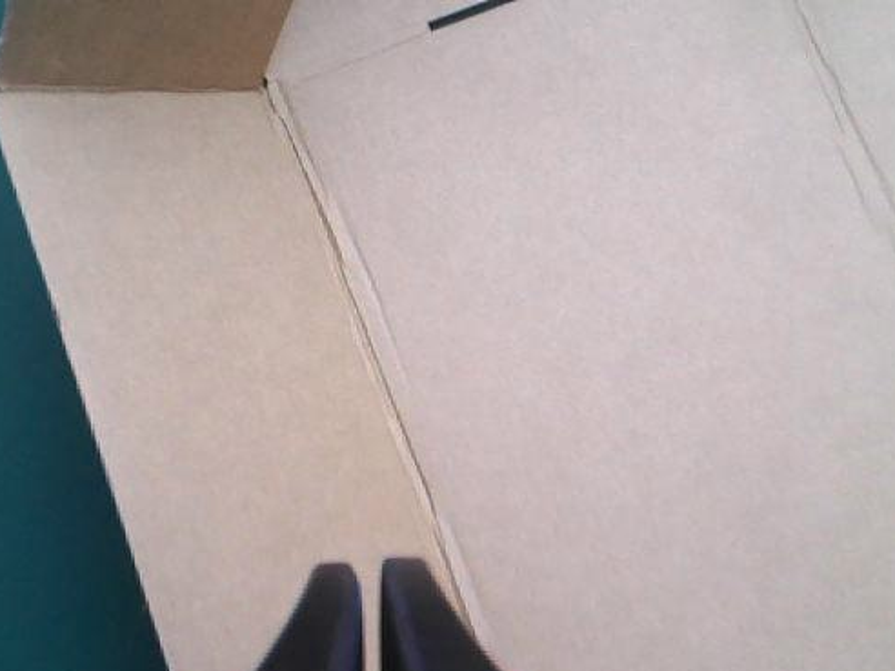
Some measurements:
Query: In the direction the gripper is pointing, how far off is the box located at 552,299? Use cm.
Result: 19.2 centimeters
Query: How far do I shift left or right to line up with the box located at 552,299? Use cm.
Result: 6.5 centimeters right
